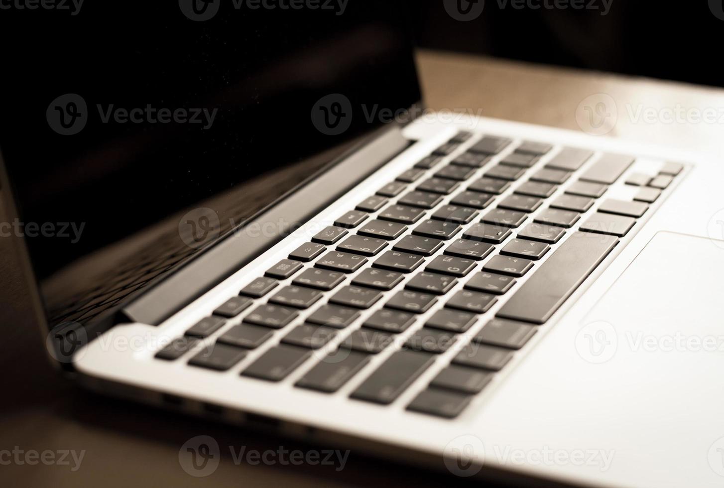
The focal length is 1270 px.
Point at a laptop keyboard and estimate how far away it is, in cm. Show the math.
Position in the image: (430, 280)
Edges: (156, 356), (677, 164)
Size in pixels = sqrt((677 - 156)^2 + (356 - 164)^2) = 555 px
Actual size: about 22.8 cm
Depth = focal length * actual size / size in pixels = 1270 * 22.8 / 555 = 52.2 cm
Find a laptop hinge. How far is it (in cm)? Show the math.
Position in the image: (259, 245)
Edges: (131, 320), (403, 136)
Size in pixels = sqrt((403 - 131)^2 + (320 - 136)^2) = 328 px
Actual size: about 14.3 cm
Depth = focal length * actual size / size in pixels = 1270 * 14.3 / 328 = 55.4 cm
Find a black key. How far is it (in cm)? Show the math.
Position in the image: (557, 278)
Edges: (511, 318), (625, 217)
Size in pixels = sqrt((625 - 511)^2 + (318 - 217)^2) = 152 px
Actual size: about 6.2 cm
Depth = focal length * actual size / size in pixels = 1270 * 6.2 / 152 = 51.8 cm
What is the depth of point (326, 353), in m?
0.471
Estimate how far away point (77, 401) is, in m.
0.491
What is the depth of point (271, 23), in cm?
58.5
